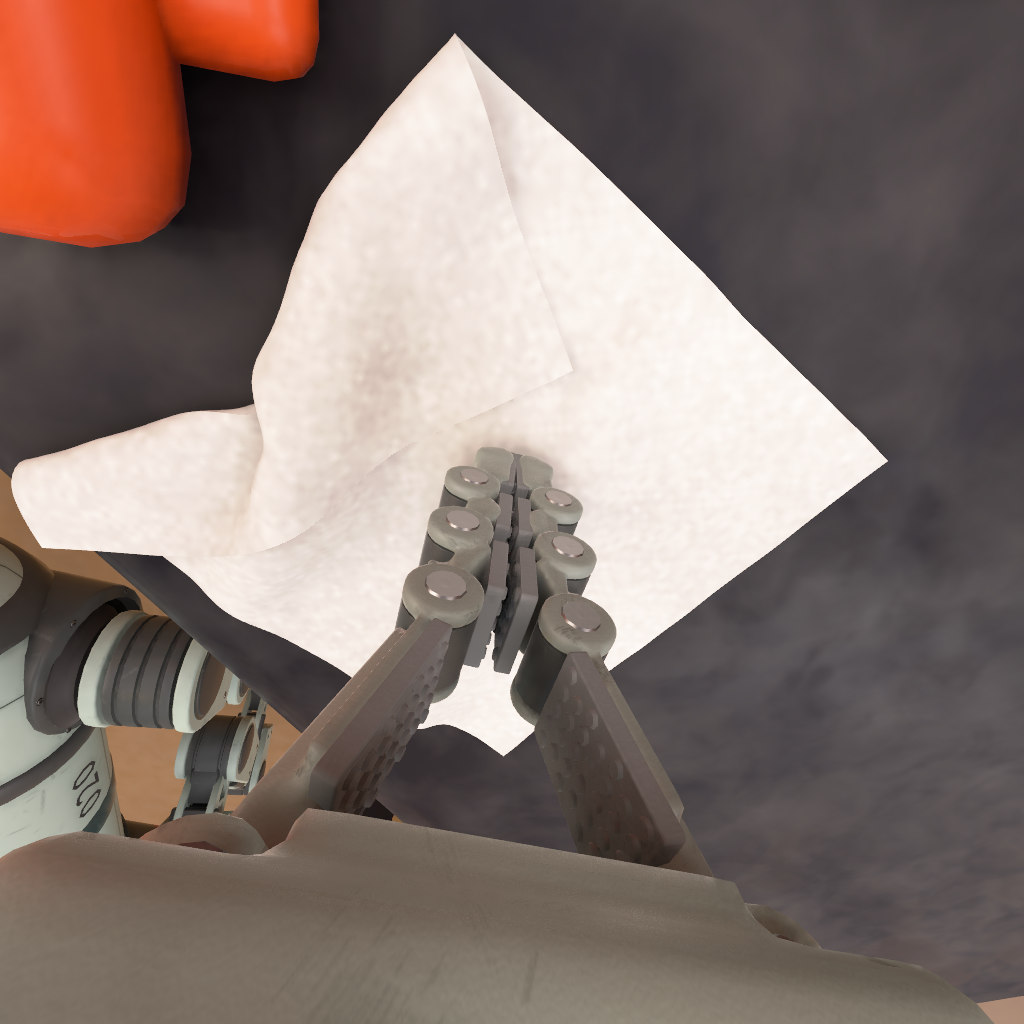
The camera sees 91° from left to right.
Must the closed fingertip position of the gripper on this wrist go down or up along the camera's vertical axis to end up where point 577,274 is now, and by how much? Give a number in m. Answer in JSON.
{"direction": "up", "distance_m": 0.064}

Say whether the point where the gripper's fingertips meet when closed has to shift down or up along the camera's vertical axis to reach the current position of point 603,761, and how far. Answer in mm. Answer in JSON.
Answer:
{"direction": "down", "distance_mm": 39}

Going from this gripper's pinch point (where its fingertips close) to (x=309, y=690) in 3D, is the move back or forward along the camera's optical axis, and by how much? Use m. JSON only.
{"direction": "forward", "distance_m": 0.071}

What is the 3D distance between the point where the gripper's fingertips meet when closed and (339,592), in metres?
0.085

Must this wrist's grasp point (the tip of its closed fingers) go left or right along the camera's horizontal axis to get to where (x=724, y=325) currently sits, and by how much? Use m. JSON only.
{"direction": "right", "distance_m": 0.063}

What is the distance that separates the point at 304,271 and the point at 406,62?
0.177 feet

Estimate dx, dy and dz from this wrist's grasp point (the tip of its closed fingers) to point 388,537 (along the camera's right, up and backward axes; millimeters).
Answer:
(-43, -11, -31)

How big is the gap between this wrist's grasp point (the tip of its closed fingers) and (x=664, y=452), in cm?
5.6

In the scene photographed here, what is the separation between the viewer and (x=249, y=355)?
15.1 cm

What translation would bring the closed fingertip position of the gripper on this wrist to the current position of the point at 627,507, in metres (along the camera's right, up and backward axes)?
(0.042, 0.000, -0.023)

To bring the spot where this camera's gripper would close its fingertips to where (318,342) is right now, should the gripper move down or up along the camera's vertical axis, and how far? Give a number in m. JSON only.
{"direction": "up", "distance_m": 0.042}

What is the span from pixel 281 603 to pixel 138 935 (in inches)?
6.86

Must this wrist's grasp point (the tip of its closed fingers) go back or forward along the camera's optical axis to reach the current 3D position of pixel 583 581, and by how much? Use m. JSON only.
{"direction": "back", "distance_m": 0.037}

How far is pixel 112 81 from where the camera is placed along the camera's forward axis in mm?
93

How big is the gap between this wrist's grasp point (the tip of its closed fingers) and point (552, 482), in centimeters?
2.2

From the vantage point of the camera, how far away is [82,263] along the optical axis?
140mm

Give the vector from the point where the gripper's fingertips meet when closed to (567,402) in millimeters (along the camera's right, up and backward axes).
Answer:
(19, 32, -4)

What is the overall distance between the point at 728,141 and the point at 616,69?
1.27 inches

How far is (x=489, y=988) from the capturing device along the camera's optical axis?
1.32 inches

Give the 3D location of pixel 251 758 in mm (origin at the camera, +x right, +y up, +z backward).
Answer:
(-364, -345, -698)
